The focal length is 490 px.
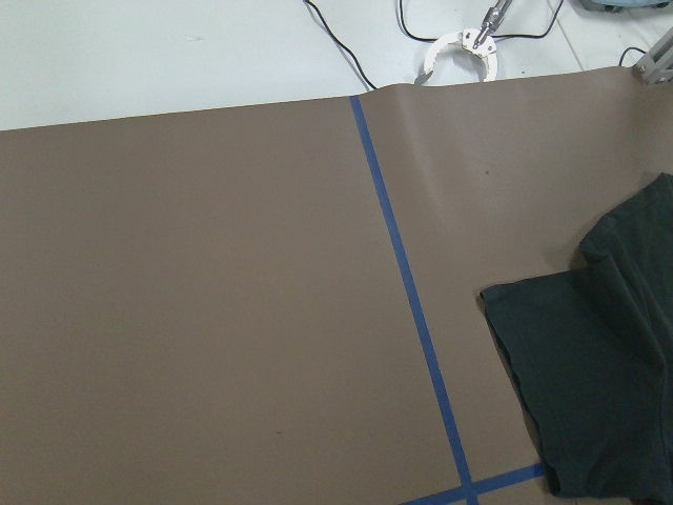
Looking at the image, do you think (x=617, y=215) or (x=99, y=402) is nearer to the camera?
(x=99, y=402)

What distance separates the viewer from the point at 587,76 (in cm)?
59.0

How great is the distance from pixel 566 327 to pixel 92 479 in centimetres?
42.6

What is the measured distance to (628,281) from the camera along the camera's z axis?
486mm

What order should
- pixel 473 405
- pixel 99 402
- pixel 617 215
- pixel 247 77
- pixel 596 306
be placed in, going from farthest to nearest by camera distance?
1. pixel 247 77
2. pixel 617 215
3. pixel 596 306
4. pixel 473 405
5. pixel 99 402

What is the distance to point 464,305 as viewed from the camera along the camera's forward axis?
461mm

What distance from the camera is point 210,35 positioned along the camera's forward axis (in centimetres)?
66.9

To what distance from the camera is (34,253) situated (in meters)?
0.42

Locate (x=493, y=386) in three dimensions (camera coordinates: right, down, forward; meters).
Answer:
(0.140, 0.117, 0.436)

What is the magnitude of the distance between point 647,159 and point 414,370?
37.8 cm

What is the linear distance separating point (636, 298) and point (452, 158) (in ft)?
0.75

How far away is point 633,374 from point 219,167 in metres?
0.44

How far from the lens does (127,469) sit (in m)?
0.37

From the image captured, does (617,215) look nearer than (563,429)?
No

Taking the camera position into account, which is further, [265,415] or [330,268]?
[330,268]

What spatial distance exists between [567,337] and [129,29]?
65.1cm

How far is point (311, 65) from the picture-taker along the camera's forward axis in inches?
26.60

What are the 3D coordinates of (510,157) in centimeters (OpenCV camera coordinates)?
(18.8, -10.7, 53.2)

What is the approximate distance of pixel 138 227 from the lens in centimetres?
44.1

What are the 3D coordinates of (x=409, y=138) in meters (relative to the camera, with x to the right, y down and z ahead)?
(0.077, -0.124, 0.520)

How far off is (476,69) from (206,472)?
2.057 ft

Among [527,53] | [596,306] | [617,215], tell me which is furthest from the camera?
[527,53]

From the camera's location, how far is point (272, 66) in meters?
0.67
